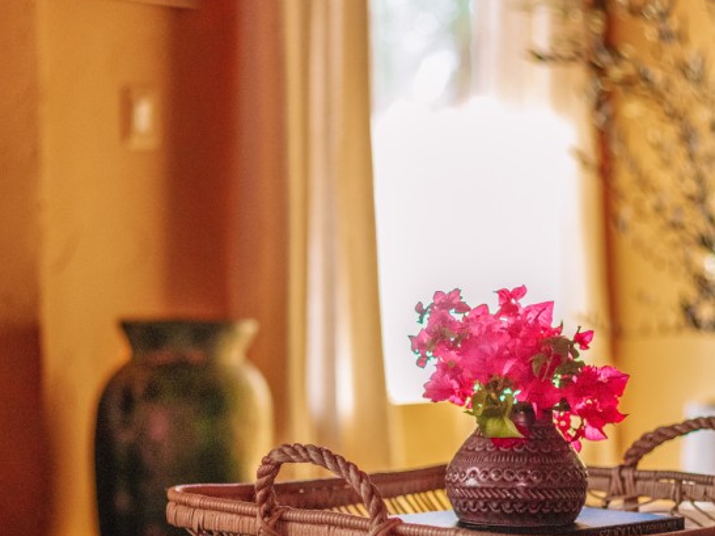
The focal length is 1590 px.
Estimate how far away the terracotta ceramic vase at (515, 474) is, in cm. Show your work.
Edges: (445, 476), (586, 475)
Real size ~ 16.3 cm
Apparent size = sqrt((586 - 445)**2 + (476 - 475)**2) = 141 px
Depth = focal length * real size / apparent size = 1590 * 16.3 / 141 = 183.8 cm
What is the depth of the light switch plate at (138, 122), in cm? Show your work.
Edges: (140, 87), (140, 151)
Real size ~ 16.2 cm
Apparent size = 151 - 87 = 64 px
Depth = focal length * real size / apparent size = 1590 * 16.2 / 64 = 402.5 cm
